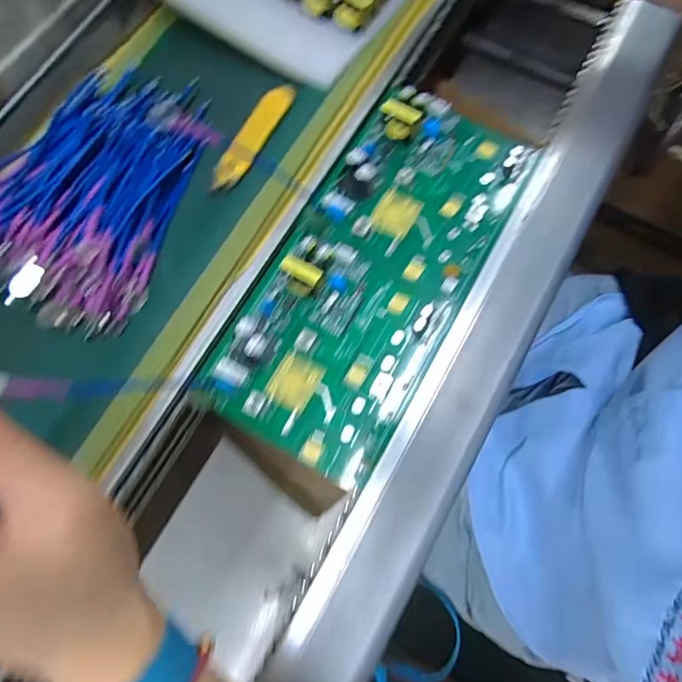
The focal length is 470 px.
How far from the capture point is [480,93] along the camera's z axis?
457 millimetres

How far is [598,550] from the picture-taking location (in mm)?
260

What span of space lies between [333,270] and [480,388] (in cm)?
11.9

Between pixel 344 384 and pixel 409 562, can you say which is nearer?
pixel 409 562

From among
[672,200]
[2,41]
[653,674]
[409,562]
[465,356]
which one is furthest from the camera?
[672,200]

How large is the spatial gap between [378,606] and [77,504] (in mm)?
157

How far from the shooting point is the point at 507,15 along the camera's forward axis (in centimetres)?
45.5

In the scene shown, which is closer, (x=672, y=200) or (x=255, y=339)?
(x=255, y=339)

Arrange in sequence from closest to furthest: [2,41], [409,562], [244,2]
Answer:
1. [409,562]
2. [244,2]
3. [2,41]

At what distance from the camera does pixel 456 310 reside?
0.962ft

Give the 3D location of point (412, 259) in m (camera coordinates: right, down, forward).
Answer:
(0.049, -0.053, 0.311)

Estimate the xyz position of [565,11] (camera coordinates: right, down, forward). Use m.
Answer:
(0.219, -0.318, 0.451)

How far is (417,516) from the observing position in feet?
0.85

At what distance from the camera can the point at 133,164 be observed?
1.068 feet

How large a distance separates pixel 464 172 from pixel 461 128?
3.4cm

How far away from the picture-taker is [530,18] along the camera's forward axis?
0.46 m

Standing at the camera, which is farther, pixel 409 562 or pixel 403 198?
pixel 403 198

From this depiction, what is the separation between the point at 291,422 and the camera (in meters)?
0.28

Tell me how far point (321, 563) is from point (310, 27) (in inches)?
13.88

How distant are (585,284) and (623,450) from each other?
25.5 centimetres

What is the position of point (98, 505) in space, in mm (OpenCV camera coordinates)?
(-84, 58, 171)

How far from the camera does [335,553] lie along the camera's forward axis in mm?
257

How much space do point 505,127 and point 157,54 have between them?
0.32 metres
